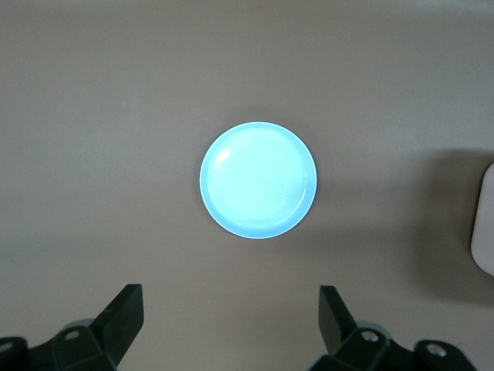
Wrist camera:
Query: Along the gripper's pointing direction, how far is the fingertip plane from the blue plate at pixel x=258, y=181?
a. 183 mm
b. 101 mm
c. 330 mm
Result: c.
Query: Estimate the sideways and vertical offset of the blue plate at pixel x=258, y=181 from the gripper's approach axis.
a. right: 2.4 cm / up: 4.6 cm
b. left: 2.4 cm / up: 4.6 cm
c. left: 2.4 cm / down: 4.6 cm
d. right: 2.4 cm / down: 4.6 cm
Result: a.
